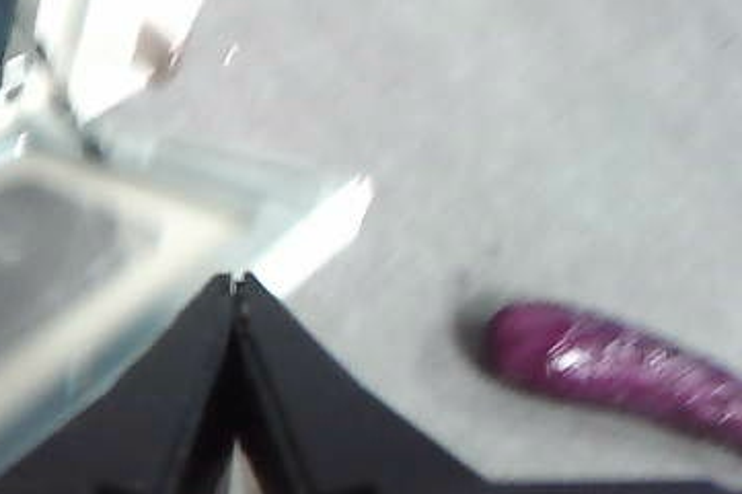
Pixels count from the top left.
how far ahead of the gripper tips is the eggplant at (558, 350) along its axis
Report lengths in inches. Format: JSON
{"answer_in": 9}
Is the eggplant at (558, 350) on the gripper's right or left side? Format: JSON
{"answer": "right"}
